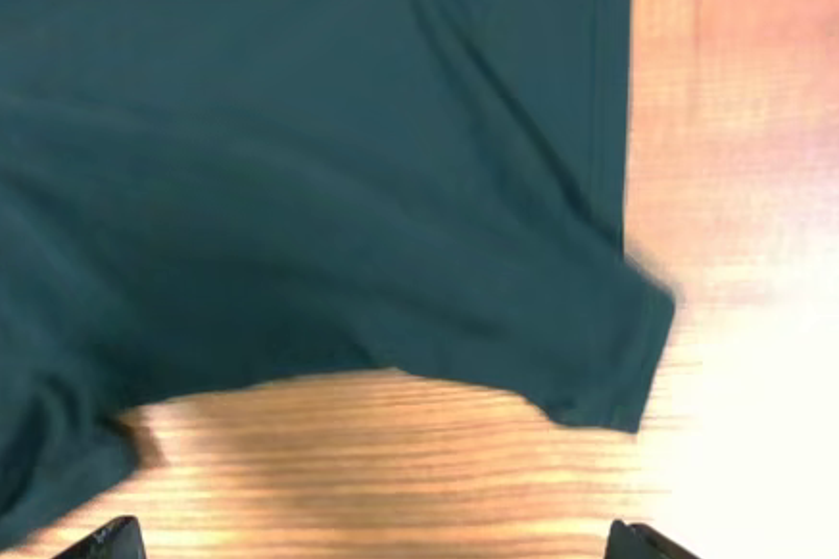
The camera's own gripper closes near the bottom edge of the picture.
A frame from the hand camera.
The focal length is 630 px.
- jaw tip to the fabric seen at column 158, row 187 distance: 35.0 cm
